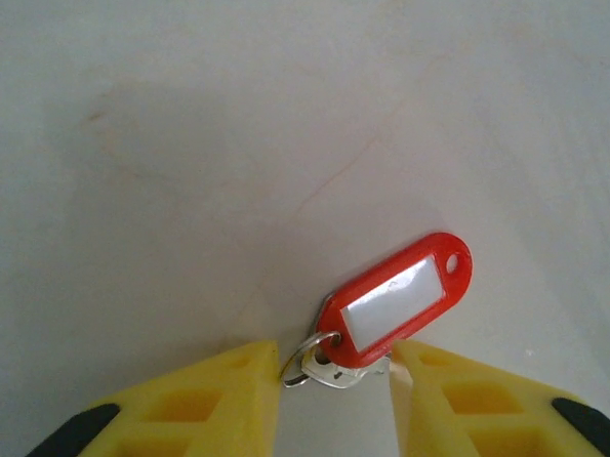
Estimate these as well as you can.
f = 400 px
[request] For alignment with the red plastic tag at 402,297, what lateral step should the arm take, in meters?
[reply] right: 0.017
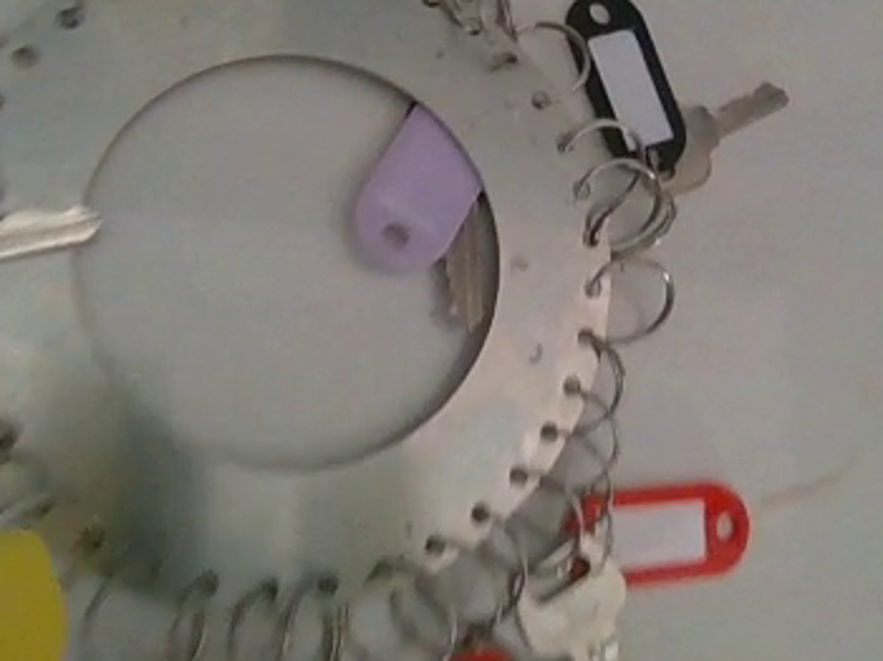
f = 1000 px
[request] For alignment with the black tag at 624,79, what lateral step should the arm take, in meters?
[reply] right: 0.019
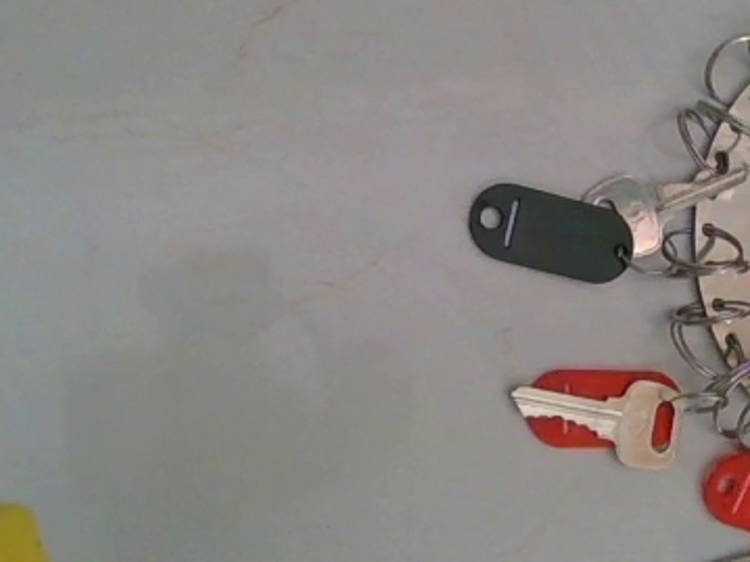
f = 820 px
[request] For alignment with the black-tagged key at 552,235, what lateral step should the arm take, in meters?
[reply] right: 0.029
